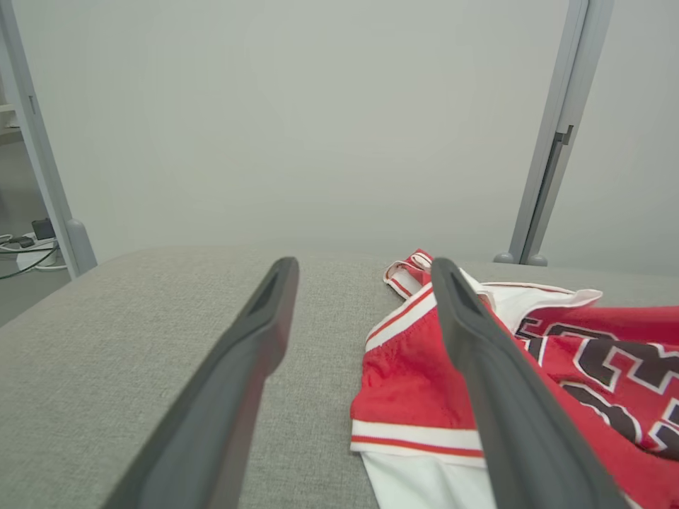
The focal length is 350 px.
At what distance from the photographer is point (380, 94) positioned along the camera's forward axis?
584mm

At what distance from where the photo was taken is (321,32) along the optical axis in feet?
1.825

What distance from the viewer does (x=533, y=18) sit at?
49.2 cm

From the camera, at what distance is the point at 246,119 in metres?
0.644

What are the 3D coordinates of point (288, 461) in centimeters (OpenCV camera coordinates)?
(-2.8, 11.6, 19.8)

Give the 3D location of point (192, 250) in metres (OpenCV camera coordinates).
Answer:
(-0.187, -0.004, 0.464)

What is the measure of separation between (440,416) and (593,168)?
0.605m

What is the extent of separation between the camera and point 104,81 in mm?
653

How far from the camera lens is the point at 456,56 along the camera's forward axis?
0.537 metres

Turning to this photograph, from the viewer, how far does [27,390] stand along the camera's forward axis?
25.3cm

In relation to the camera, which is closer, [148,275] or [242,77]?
[148,275]

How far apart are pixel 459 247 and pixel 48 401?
63.9cm

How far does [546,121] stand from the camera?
55.8 cm

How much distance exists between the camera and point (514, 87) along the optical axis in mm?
541

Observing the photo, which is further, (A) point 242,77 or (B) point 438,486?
(A) point 242,77

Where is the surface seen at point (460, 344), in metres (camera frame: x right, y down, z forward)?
(0.028, 0.021, 0.077)

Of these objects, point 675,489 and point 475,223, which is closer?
point 675,489

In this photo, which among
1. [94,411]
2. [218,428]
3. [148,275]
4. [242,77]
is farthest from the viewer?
[242,77]

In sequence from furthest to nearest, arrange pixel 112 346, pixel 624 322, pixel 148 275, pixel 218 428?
pixel 148 275 > pixel 112 346 > pixel 624 322 > pixel 218 428

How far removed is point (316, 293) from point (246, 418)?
0.272 meters

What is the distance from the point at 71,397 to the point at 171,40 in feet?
1.942

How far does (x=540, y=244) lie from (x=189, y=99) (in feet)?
2.388

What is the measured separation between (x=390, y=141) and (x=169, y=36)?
41.7 cm
